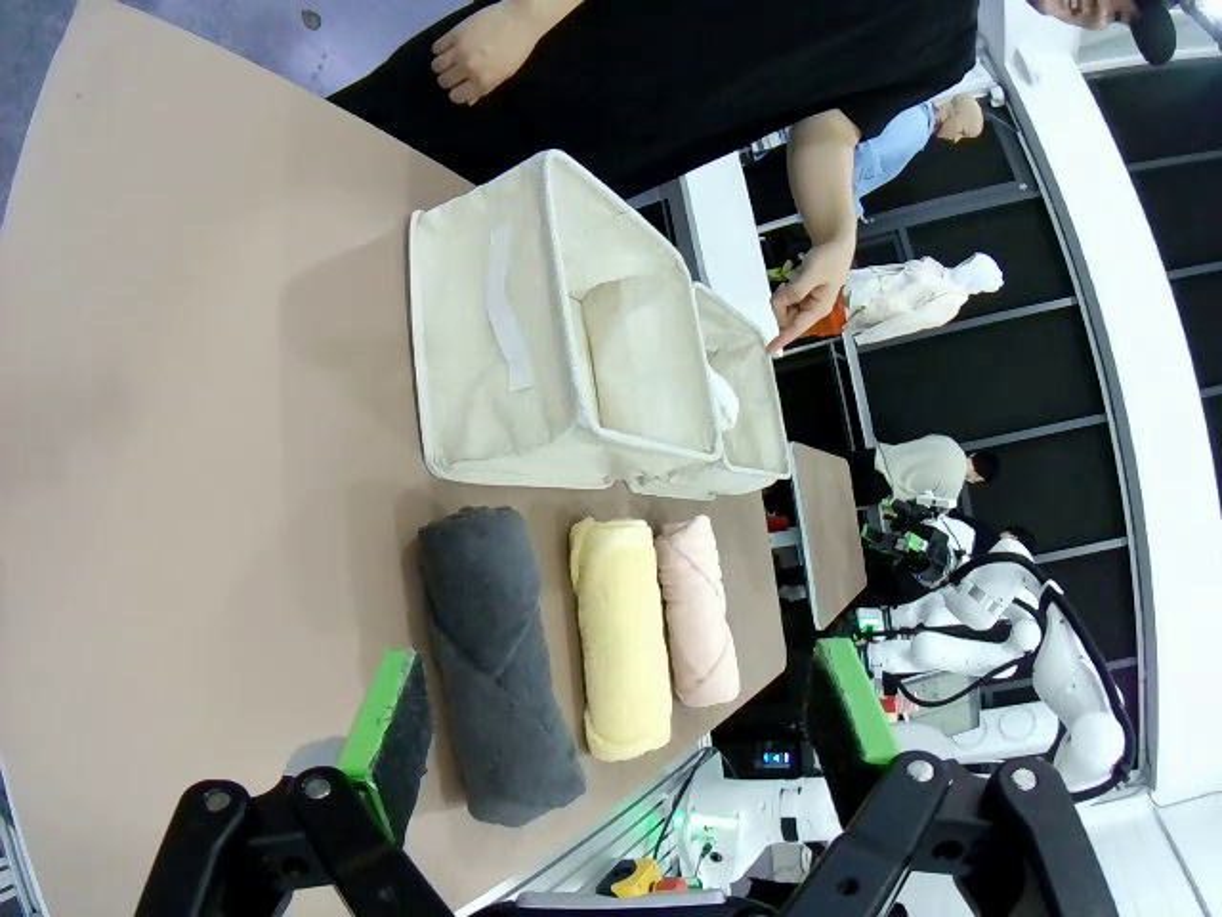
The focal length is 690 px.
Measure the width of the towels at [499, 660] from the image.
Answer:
I'd say 77 millimeters.
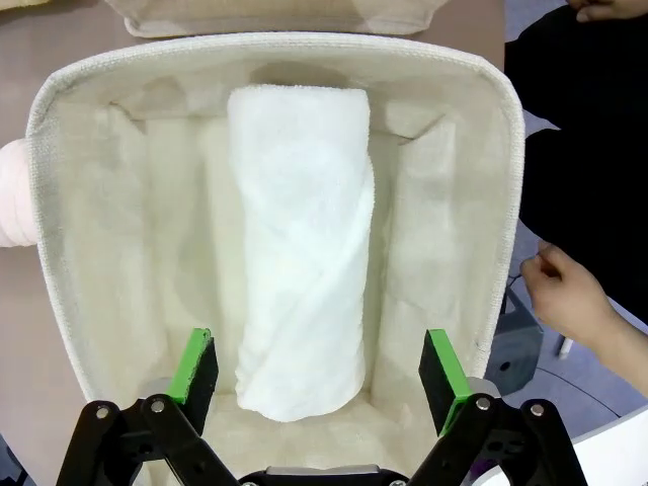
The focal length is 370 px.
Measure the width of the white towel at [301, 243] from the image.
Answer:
I'd say 69 millimeters.
